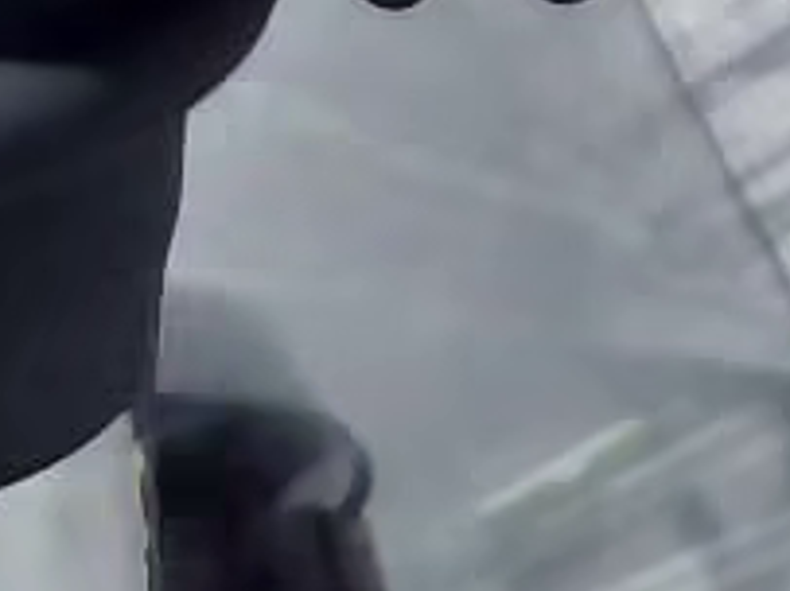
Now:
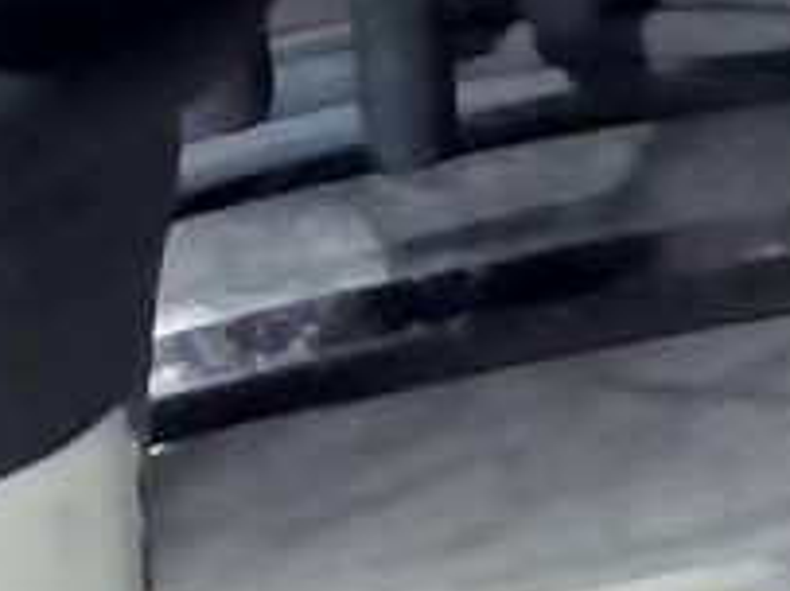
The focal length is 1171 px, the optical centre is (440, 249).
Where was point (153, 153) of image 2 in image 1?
on the gripper
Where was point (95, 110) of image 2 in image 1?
on the gripper
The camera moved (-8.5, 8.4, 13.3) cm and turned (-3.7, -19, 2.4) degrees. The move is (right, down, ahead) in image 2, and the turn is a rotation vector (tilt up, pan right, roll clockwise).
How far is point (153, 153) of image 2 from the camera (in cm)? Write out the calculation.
In image 1: it moves with the camera, so can't triangulate
Estimated depth ≈ 6.0 cm
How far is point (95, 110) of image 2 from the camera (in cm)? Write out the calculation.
In image 1: it moves with the camera, so can't triangulate
Estimated depth ≈ 5.4 cm
